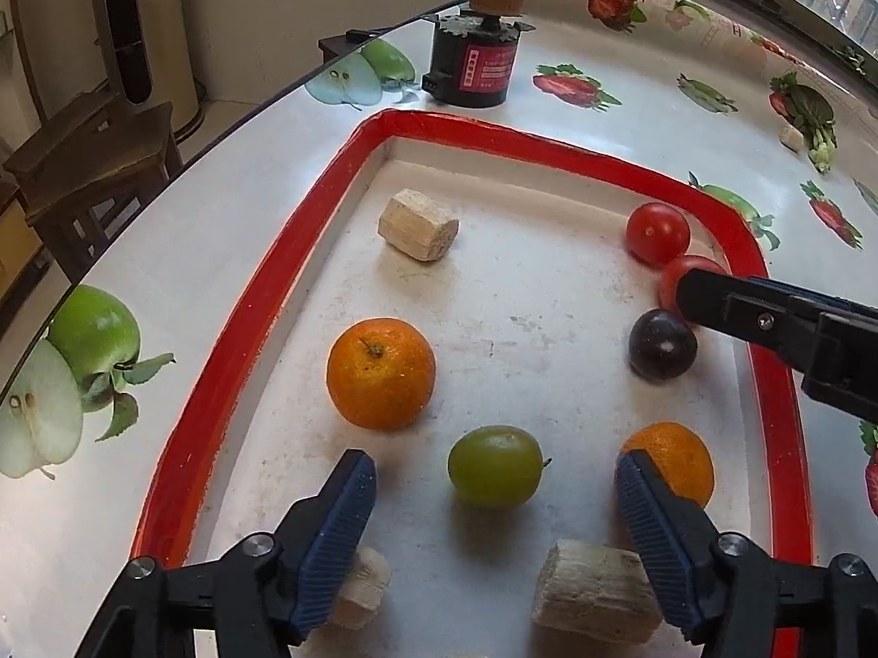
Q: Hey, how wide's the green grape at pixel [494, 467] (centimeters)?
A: 2.9 cm
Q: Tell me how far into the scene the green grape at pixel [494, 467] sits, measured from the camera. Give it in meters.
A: 0.119 m
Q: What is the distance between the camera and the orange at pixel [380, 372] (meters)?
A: 0.122 m
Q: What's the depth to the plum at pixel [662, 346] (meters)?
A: 0.155 m
